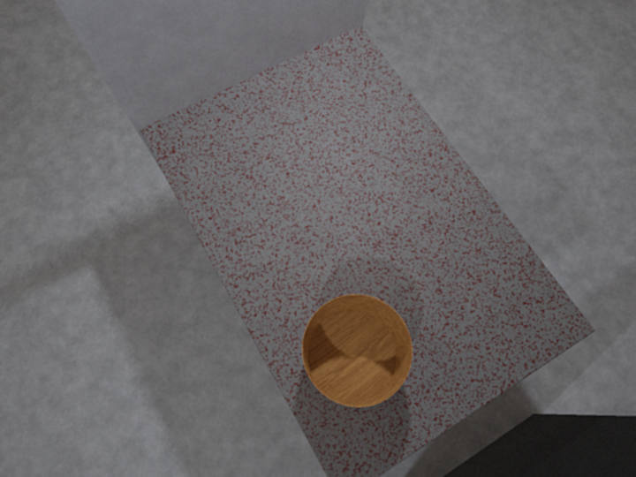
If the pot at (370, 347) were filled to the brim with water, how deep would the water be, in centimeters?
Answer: 14.2
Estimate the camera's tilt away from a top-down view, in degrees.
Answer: 19
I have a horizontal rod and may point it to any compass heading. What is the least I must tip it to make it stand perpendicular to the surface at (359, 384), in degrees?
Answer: 90
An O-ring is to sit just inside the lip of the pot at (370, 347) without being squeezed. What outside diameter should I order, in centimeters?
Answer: 24.3
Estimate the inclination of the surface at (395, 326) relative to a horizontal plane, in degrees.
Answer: 85
